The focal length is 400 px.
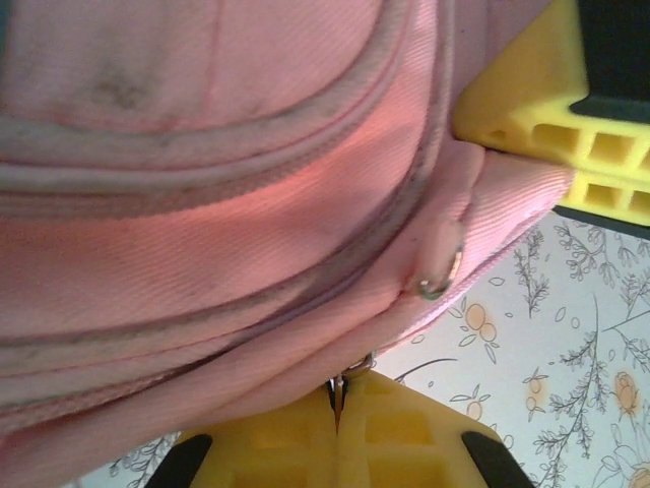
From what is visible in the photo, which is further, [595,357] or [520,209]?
[595,357]

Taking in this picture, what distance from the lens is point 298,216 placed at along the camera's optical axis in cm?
7.6

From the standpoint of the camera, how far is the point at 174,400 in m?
0.063

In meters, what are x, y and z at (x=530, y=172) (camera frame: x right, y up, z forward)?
(0.046, 0.016, 0.089)

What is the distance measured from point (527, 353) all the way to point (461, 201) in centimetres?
15.3

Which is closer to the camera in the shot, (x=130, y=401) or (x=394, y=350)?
(x=130, y=401)

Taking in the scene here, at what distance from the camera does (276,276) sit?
0.072m

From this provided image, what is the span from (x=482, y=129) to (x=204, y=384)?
8.3 cm

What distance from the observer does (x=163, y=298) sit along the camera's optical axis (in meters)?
0.065

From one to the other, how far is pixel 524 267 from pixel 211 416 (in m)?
0.192

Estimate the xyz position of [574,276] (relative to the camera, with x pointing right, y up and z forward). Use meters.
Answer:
(0.141, -0.018, 0.225)

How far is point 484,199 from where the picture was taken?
0.259 feet

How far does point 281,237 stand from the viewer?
74 millimetres

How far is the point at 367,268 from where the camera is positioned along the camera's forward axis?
0.250 ft

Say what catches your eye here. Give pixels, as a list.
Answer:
- metal ring (444, 272)

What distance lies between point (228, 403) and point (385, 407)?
0.028 meters

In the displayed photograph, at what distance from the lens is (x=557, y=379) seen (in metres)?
0.200

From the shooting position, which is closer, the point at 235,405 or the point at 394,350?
the point at 235,405
